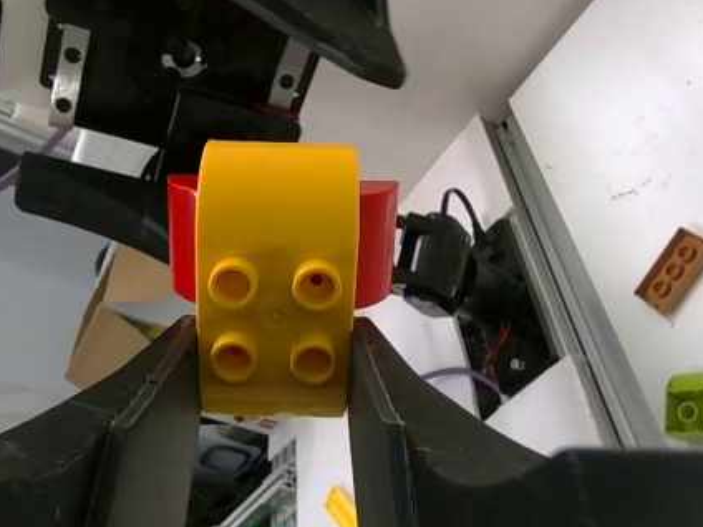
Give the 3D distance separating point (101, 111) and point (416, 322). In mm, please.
Approximately 630 millimeters
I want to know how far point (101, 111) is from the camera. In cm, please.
Approximately 24.2 centimeters
